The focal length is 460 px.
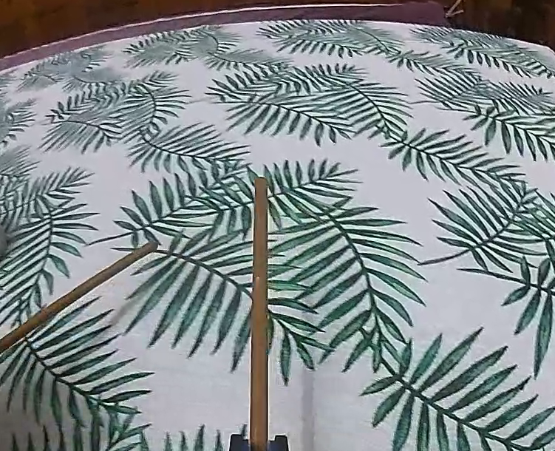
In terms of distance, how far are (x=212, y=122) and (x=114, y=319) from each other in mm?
219

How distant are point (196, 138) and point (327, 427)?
272 mm

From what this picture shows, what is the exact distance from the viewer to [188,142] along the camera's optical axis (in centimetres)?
37.7

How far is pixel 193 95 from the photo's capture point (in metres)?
0.455

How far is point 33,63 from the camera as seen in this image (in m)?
0.750

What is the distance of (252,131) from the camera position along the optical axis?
0.376 metres

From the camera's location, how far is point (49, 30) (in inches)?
54.68

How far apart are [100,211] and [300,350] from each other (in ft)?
0.632

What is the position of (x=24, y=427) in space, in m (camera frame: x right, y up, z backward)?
(-0.130, -0.096, -0.189)

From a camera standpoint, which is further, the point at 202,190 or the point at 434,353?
the point at 202,190

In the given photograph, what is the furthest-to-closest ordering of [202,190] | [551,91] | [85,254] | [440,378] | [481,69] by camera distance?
[481,69] → [551,91] → [202,190] → [85,254] → [440,378]

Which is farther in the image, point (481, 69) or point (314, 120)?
point (481, 69)

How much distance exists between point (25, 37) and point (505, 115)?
165.2 cm

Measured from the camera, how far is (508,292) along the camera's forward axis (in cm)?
22.5

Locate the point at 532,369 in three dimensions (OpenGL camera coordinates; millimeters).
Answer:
(125, -62, -188)

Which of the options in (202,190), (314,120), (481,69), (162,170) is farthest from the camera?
(481,69)

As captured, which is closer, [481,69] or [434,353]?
[434,353]

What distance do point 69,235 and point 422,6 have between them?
43.84 inches

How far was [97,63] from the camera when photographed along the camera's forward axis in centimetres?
63.1

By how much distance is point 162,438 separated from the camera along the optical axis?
0.180 metres

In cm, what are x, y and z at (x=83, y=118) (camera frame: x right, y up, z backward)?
(-20.7, 12.7, -46.3)

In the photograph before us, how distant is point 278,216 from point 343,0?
109.1 centimetres

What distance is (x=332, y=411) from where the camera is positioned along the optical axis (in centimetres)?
18.4
